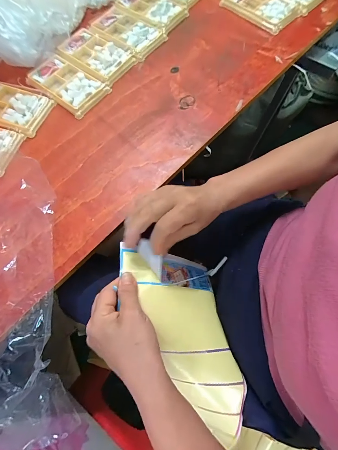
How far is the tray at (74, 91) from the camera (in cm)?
38.9
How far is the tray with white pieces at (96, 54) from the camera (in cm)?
40.5
